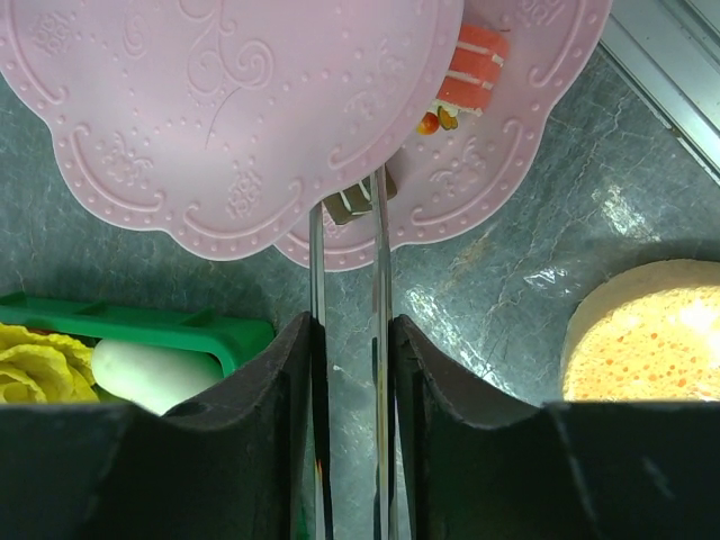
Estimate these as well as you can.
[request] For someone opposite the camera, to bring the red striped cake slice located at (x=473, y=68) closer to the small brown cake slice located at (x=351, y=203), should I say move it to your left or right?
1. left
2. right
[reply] 2
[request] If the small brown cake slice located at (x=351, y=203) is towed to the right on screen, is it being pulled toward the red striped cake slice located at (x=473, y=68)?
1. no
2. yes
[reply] 2
